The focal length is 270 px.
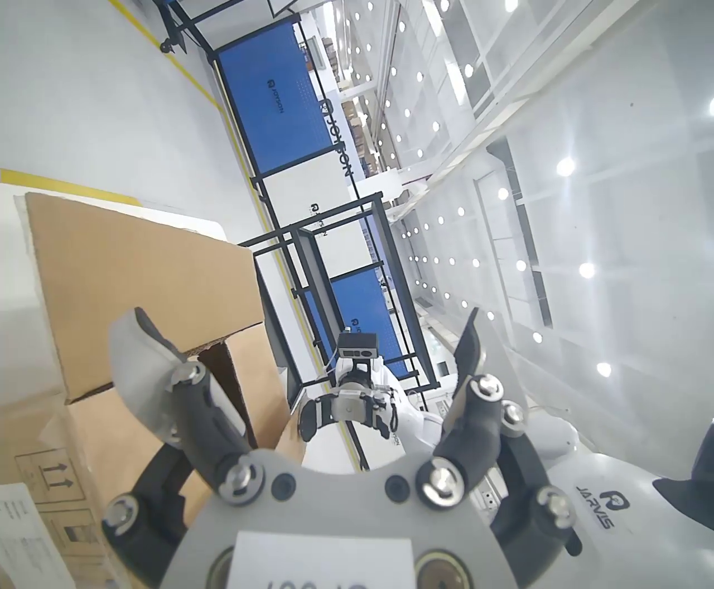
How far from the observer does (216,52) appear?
2.780 m

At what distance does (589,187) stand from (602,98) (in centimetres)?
117.6

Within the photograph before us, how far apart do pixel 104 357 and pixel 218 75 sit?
12.808ft

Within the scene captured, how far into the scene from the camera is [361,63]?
5373mm

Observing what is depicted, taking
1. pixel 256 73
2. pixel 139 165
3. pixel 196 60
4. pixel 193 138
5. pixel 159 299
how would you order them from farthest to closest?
pixel 256 73
pixel 196 60
pixel 193 138
pixel 139 165
pixel 159 299

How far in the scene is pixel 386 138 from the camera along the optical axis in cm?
614.2

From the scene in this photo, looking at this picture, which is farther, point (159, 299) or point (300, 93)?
point (300, 93)

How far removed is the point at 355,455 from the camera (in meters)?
3.325

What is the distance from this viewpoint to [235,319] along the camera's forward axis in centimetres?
33.4

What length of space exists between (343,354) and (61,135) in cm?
145.8

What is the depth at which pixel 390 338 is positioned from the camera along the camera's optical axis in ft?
10.709

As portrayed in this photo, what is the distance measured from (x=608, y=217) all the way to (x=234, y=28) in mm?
5355

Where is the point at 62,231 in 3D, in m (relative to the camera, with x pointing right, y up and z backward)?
(-0.164, 0.040, -0.146)

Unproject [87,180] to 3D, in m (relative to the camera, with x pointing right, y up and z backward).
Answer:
(-1.059, 0.495, -1.040)

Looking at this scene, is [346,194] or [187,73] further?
[346,194]

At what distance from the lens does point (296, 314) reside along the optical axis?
3211 mm

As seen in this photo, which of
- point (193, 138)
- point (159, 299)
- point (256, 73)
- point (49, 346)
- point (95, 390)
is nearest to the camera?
point (49, 346)

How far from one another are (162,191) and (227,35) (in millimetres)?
2533

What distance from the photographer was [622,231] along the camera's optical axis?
346.7 cm

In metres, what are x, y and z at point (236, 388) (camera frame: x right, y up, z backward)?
(-0.125, -0.106, -0.316)

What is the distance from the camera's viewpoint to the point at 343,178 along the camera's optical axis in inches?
119.93

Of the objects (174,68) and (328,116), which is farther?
(328,116)

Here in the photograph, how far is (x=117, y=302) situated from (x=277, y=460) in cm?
18.3
